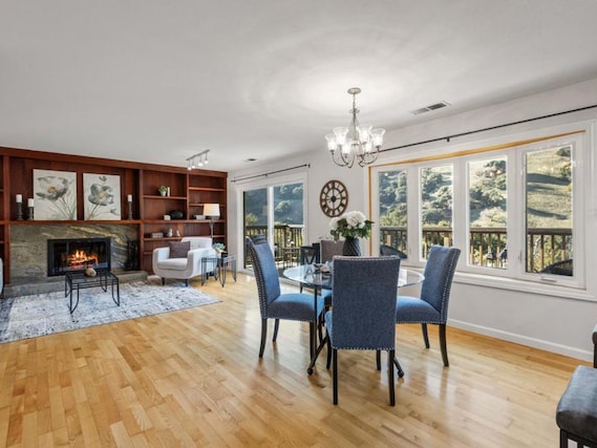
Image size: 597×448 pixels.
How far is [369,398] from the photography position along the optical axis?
218 cm

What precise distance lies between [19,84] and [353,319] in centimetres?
325

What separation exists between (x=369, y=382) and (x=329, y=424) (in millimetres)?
594

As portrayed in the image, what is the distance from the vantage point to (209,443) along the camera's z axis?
5.77 feet

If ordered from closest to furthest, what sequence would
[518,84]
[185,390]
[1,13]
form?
[1,13]
[185,390]
[518,84]

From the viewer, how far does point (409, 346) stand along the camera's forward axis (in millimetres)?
3076

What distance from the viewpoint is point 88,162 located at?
19.1 ft

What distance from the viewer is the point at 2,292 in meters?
4.92

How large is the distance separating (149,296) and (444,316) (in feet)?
13.7

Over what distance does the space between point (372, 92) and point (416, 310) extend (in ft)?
6.22

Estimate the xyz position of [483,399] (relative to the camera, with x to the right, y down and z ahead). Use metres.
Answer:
(1.21, 1.15, 2.15)

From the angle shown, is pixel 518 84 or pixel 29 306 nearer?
pixel 518 84

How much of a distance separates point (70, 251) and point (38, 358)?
3.70m

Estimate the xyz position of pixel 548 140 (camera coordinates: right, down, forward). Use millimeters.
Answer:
(2285, -769, 2991)

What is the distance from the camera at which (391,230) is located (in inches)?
169

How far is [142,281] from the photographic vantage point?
6107mm

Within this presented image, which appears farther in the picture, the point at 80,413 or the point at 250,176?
the point at 250,176

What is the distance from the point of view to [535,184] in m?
3.12

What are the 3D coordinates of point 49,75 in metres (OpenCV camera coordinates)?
(-1.93, -1.15, 2.56)

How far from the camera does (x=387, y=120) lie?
3.71 metres

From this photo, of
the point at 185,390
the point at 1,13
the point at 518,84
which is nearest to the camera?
the point at 1,13

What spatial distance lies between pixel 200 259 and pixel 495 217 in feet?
14.9

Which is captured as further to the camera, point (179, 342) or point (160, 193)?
point (160, 193)
